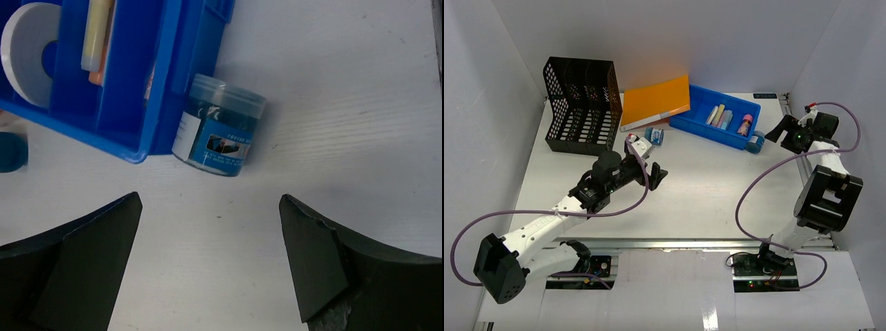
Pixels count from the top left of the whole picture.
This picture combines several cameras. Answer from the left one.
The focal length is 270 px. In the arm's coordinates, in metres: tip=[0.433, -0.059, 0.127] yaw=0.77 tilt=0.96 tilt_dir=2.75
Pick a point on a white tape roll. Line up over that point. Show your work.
White tape roll: at (28, 52)
Going straight down, the gripper lands at: (274, 184)
Error right in the picture: about -0.223 m
Error up in the picture: about 0.127 m
Picture right, in the arm's axes = (cos(yaw), sin(yaw)) = (cos(0.77), sin(0.77)) = (0.718, 0.696)
Picture up, in the arm's axes = (-sin(yaw), cos(yaw)) = (-0.696, 0.718)
Move = error right * picture right + error up * picture up = -0.223 * (0.718, 0.696) + 0.127 * (-0.696, 0.718) = (-0.249, -0.064) m
New position = tip + move = (0.433, -0.059) + (-0.249, -0.064) = (0.184, -0.123) m
Length of the move = sqrt((-0.249)^2 + (-0.064)^2) = 0.257 m
Lined up to begin with (within 0.02 m)? 0.257 >= 0.02, so no
